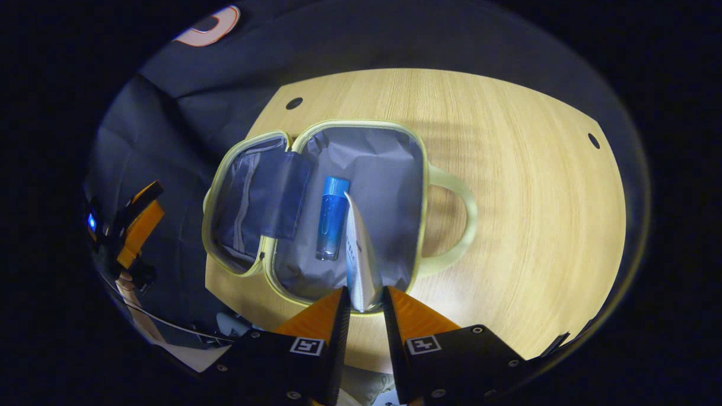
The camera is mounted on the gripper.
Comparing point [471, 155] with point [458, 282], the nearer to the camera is point [458, 282].
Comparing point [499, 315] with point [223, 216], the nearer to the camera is point [499, 315].
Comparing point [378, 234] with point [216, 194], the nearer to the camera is point [378, 234].
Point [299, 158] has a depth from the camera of 28.7 cm.
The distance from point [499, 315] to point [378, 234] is 26.5 cm.
